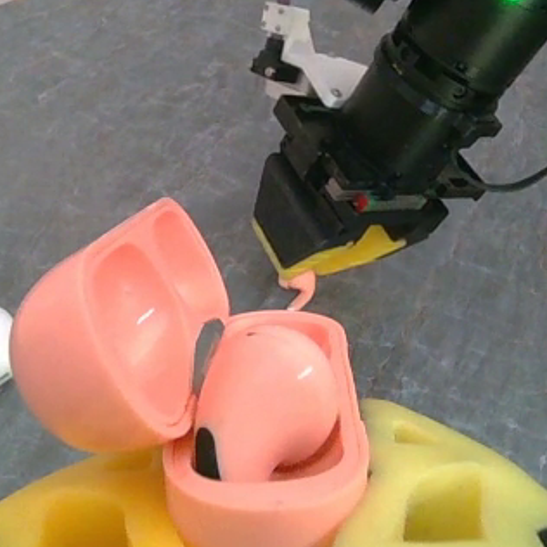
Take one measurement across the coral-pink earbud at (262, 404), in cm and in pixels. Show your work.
Actual size ≈ 1.5 cm
Endpoints: (198, 404), (338, 404)
Size in the image = 338 - 198 = 140 px
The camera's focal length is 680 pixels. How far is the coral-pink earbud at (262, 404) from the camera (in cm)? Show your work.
Distance from the camera = focal length × actual size / size in the image = 680 × 1.5 / 140 = 7.3 cm
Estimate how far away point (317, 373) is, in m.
0.070
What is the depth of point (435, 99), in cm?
28.6
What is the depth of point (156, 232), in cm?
9.9
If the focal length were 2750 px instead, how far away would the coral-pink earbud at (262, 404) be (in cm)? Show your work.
Distance from the camera = focal length × actual size / size in the image = 2750 × 1.5 / 140 = 29.5 cm
